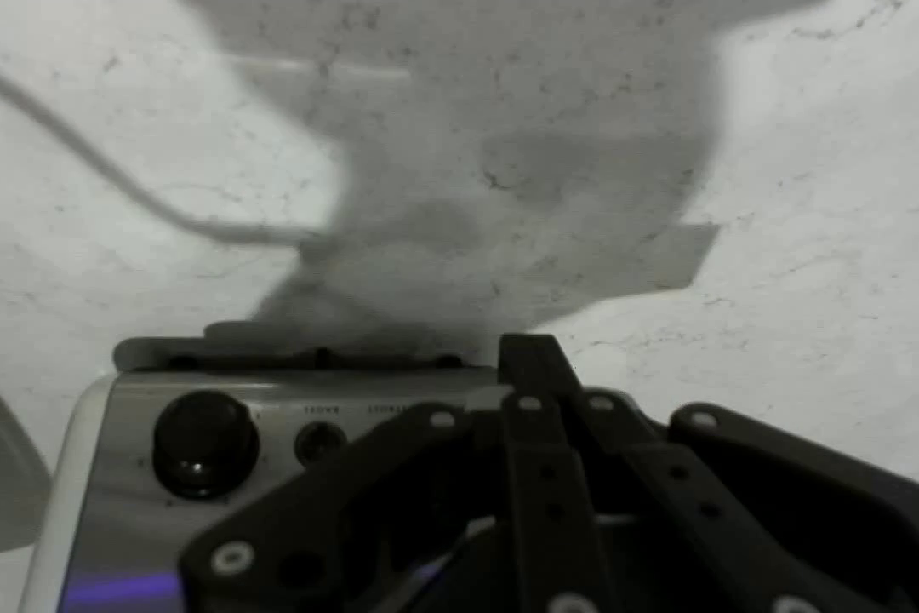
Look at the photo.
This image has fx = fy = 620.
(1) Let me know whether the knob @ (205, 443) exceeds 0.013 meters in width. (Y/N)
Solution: Y
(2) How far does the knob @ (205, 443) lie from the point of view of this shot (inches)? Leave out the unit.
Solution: 6.4
